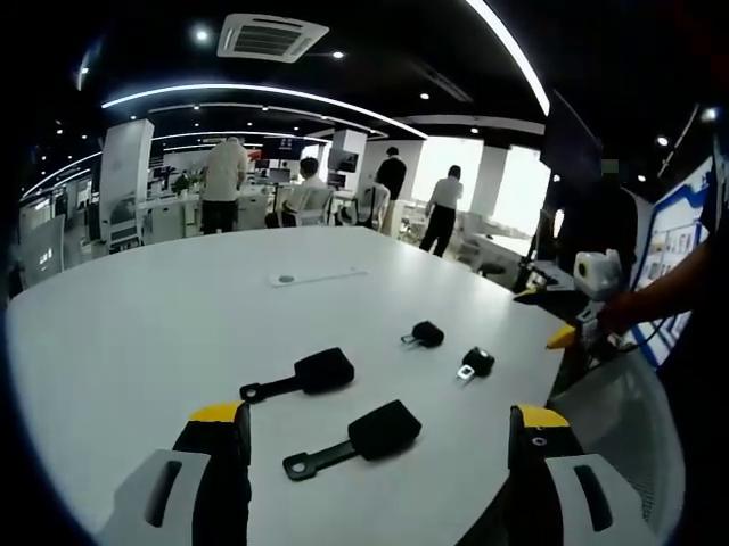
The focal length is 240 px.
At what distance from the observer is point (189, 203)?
2.15m

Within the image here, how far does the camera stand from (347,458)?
0.720ft

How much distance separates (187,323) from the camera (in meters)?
0.35

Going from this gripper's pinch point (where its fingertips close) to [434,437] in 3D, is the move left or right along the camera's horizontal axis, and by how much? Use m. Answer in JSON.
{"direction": "right", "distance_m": 0.069}

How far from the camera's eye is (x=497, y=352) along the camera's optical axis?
453 millimetres

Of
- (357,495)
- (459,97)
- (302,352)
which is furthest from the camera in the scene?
(459,97)

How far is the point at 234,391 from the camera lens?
0.860 feet

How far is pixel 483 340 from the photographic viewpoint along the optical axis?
0.49 meters

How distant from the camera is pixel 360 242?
1.03 m

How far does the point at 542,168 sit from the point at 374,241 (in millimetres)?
4141

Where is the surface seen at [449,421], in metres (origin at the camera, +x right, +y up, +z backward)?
(0.098, -0.177, -0.287)

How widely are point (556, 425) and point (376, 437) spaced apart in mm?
202

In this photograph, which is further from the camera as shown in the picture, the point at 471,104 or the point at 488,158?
the point at 488,158

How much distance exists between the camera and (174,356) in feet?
0.90

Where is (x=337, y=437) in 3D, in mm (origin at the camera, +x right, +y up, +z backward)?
(-46, -170, -244)

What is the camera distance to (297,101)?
371.9cm

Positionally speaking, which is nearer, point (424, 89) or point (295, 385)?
point (295, 385)

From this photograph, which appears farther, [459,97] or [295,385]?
[459,97]

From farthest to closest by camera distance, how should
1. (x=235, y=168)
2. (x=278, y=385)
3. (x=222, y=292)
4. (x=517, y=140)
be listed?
(x=517, y=140) → (x=235, y=168) → (x=222, y=292) → (x=278, y=385)

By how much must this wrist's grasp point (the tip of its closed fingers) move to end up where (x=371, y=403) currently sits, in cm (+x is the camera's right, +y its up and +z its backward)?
(-1.1, -9.1, -18.6)

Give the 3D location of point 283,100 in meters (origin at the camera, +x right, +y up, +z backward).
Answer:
(-1.960, 3.981, -3.554)

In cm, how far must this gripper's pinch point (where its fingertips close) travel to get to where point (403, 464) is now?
17.5

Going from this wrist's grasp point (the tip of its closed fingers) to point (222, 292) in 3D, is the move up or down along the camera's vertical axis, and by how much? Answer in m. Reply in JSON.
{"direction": "up", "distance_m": 0.057}

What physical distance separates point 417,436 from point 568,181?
1069 mm

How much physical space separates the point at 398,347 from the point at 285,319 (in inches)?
8.64

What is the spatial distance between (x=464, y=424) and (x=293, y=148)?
11.688 feet

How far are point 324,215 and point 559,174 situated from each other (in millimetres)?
2473
